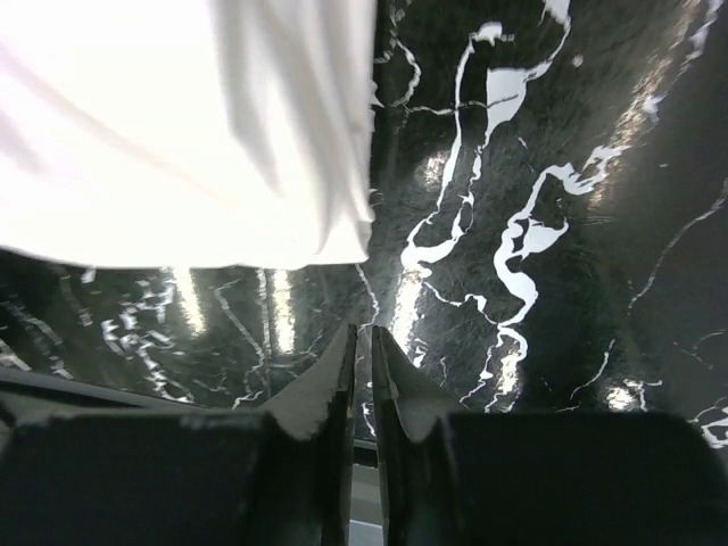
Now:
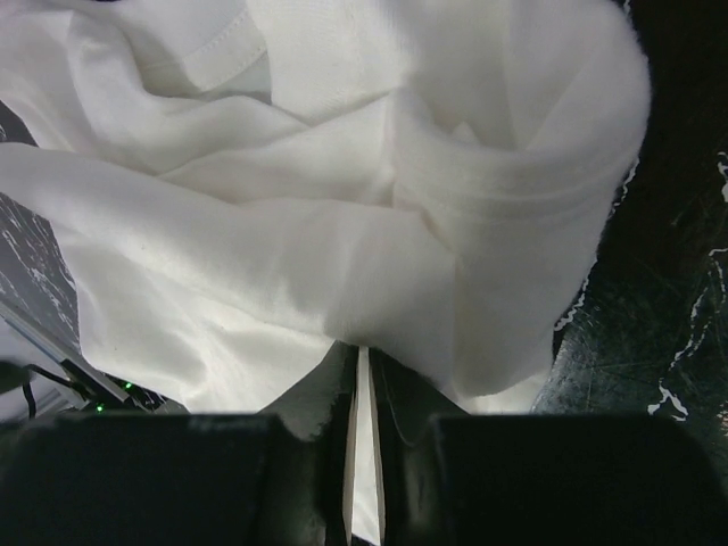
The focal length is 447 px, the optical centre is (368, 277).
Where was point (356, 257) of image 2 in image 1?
out of view
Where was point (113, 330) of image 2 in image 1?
out of view
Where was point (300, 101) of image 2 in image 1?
out of view
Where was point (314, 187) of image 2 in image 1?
out of view
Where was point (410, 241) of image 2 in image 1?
out of view
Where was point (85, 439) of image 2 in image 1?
on the gripper
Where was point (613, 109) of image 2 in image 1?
out of view
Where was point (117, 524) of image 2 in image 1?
on the gripper
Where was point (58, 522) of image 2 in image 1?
on the gripper
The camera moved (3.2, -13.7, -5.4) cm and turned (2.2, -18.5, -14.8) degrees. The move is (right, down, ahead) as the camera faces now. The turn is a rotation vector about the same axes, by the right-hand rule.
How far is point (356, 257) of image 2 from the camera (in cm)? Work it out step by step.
Same point in image 1: out of view, so can't triangulate
Depth ≈ 11.2 cm
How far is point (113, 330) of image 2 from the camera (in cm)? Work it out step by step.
Same point in image 1: out of view, so can't triangulate
Depth ≈ 20.6 cm
